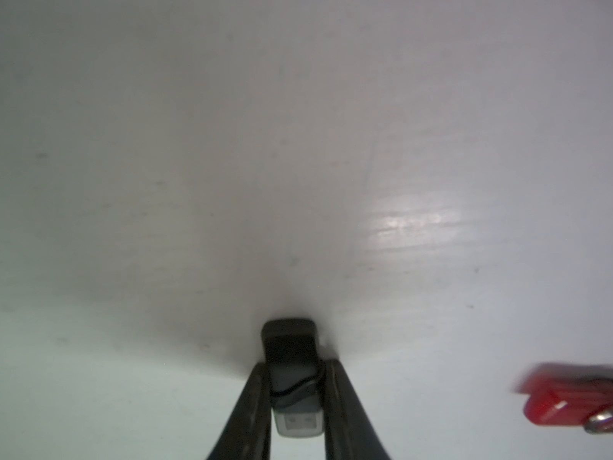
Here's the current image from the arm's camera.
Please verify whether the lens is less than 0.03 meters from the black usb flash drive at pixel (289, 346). Nope.
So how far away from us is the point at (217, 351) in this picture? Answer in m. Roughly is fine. 0.08 meters.
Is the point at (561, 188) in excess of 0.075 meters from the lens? Nope.
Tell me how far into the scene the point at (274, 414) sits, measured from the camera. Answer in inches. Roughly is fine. 3 inches.
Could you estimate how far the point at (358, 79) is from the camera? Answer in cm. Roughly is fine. 4 centimeters.
